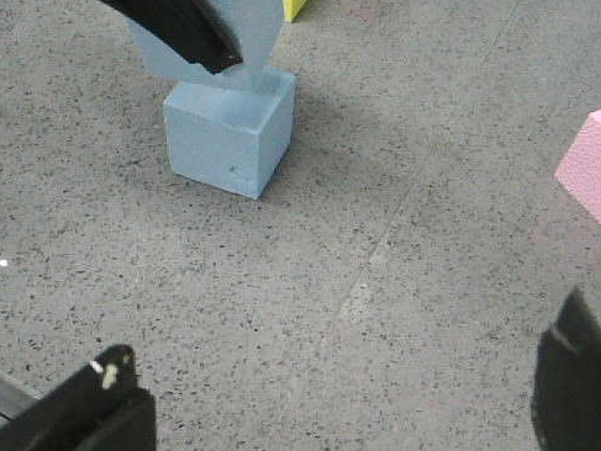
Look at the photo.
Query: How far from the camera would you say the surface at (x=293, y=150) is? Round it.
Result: It's 42 cm away.
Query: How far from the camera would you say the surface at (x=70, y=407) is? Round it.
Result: It's 9 cm away.
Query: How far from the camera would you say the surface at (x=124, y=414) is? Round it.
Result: It's 10 cm away.
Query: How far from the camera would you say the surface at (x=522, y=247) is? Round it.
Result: It's 39 cm away.
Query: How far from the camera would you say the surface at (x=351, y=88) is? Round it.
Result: It's 47 cm away.
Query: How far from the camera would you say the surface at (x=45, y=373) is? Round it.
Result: It's 31 cm away.
